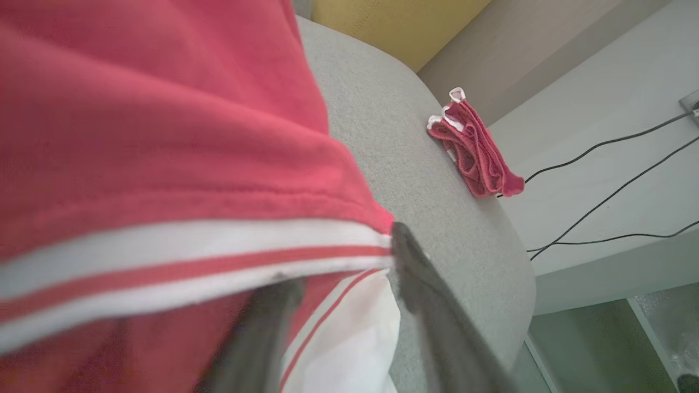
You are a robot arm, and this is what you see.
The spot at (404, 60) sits 62.8 centimetres from the camera.
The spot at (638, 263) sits 59.1 centimetres from the camera.
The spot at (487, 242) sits 32.7 centimetres from the camera.
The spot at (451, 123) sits 32.9 centimetres from the camera.
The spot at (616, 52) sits 61.4 centimetres from the camera.
